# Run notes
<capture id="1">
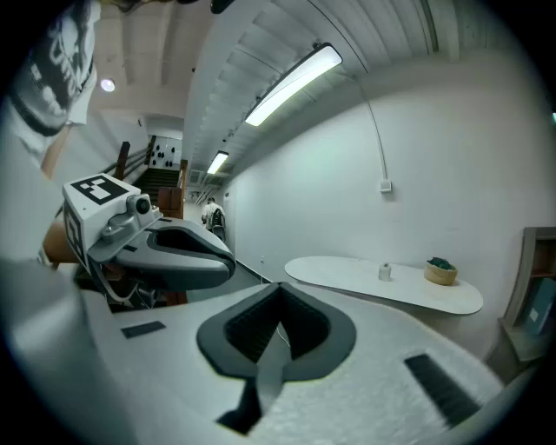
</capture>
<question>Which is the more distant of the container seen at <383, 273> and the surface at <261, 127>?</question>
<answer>the surface at <261, 127></answer>
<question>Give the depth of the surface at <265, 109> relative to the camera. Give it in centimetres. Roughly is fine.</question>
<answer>114 cm</answer>
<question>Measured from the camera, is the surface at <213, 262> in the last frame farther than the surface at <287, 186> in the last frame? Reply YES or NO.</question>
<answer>NO</answer>
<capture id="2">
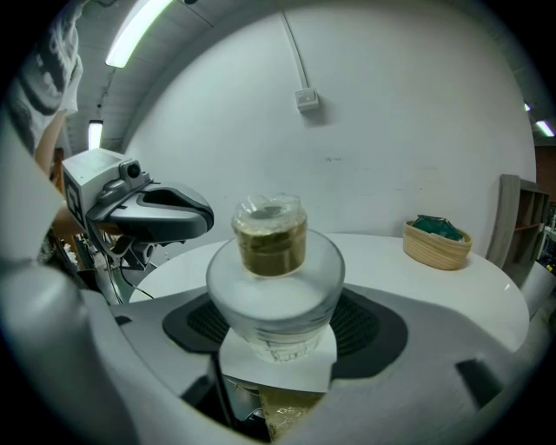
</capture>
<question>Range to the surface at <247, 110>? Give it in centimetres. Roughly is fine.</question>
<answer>54 cm</answer>
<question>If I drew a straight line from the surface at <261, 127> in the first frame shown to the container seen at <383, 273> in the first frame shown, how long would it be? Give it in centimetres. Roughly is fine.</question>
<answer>251 cm</answer>
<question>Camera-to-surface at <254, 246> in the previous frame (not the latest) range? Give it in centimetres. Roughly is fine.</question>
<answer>237 cm</answer>
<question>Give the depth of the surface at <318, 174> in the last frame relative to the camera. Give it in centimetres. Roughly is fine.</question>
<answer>52 cm</answer>
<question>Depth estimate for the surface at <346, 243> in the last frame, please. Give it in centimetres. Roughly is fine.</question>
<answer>47 cm</answer>
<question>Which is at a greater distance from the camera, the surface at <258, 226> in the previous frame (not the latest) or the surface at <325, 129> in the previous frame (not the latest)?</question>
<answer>the surface at <258, 226> in the previous frame (not the latest)</answer>
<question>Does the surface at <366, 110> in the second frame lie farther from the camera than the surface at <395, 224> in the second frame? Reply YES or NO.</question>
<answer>NO</answer>
